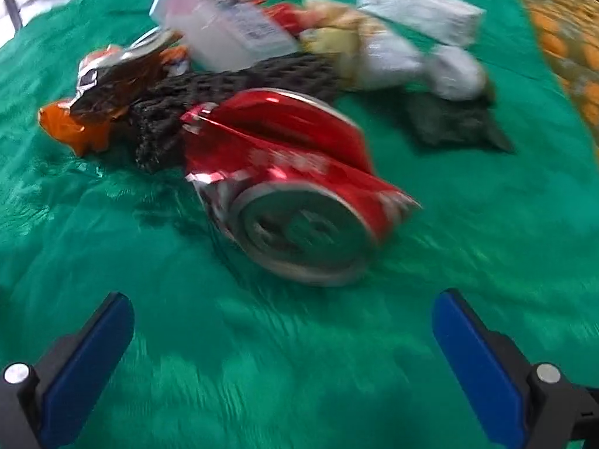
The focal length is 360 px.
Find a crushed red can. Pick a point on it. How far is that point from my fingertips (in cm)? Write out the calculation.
Where the fingertips would meet: pixel (283, 297), depth ≈ 12.9 cm
Crushed red can: pixel (282, 172), depth ≈ 11.9 cm
Forward = object depth - fingertip depth = 11.9 - 12.9 = -1.0 cm
Right of the fingertips ≈ -0.1 cm
Down from the fingertips ≈ -4.5 cm
Total distance = √(forward² + right² + down²) = √((-1.0)² + (-0.1)² + (-4.5)²) = 4.6 cm
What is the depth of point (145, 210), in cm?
16.7
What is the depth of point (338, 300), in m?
0.139
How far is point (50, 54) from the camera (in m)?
0.295
